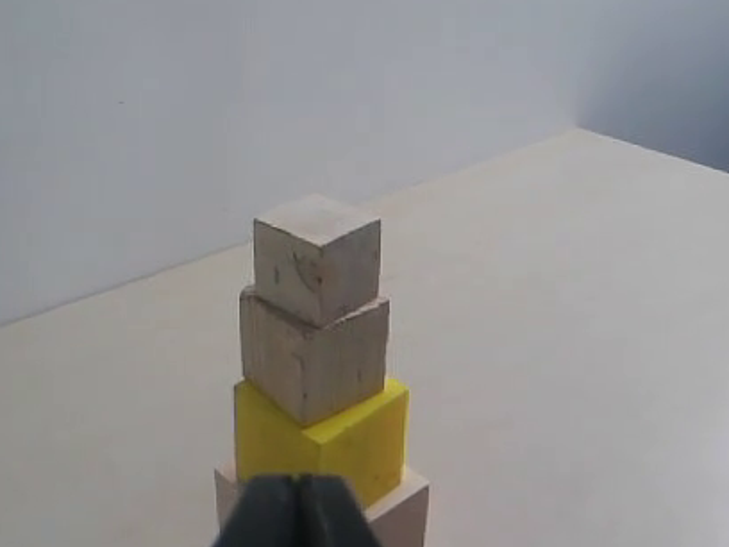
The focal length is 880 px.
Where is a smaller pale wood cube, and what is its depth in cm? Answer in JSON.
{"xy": [317, 244], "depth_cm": 35.1}
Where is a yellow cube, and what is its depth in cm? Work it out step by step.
Position in the image: (360, 444)
Edge pixels: (236, 445), (403, 441)
Span in pixels = √((403 - 236)² + (445 - 441)²) = 167 px
Real span ≈ 8.2 cm
Depth = focal length × real span / span in pixels = 880 × 8.2 / 167 = 43.2 cm
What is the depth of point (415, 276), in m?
0.802
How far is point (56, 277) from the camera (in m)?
0.749
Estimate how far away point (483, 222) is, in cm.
89.7
